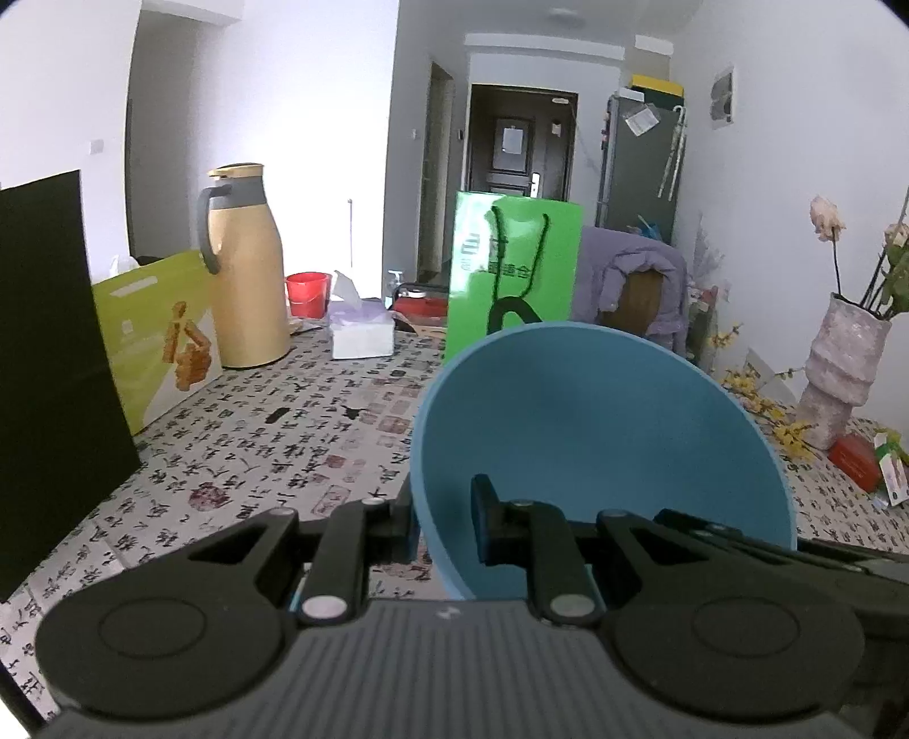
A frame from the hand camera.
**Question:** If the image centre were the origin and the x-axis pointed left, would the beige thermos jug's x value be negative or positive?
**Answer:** positive

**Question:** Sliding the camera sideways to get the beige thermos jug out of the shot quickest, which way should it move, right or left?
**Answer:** right

